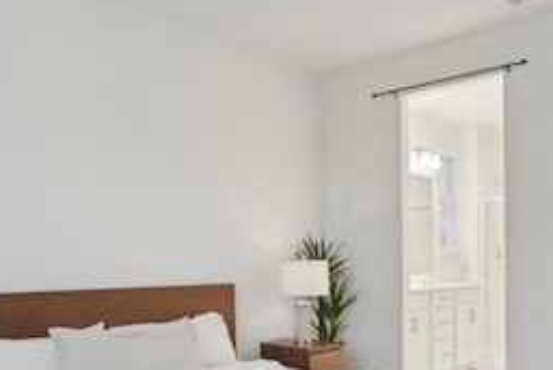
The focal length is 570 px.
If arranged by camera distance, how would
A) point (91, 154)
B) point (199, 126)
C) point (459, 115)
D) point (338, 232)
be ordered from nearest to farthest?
point (91, 154)
point (199, 126)
point (338, 232)
point (459, 115)

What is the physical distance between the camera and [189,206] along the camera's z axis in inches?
167

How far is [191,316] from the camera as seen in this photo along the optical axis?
398 cm

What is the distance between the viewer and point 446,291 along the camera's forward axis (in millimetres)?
5701

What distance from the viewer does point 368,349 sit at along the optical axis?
16.0 feet

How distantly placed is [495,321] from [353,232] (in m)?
2.62

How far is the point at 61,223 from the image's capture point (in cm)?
353

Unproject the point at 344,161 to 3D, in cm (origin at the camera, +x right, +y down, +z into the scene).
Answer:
(62, -18, 525)

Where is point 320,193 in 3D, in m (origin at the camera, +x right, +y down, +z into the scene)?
(0.41, 0.11, 5.36)

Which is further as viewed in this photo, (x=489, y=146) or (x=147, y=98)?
(x=489, y=146)

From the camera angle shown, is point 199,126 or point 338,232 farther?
point 338,232

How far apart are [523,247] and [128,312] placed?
110 inches

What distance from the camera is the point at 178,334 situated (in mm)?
3275

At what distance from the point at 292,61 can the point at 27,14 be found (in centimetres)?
226

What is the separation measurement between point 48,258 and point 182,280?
3.27 ft

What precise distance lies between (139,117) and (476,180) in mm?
4620

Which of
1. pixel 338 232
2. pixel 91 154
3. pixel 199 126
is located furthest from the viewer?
pixel 338 232

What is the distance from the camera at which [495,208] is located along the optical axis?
6797mm

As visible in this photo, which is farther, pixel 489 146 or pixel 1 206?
pixel 489 146

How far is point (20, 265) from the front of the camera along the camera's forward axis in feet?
10.9

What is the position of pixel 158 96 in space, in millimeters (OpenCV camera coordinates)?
(-819, -586, 4166)

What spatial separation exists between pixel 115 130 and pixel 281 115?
5.39 ft

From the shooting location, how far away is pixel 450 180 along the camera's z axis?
7084mm
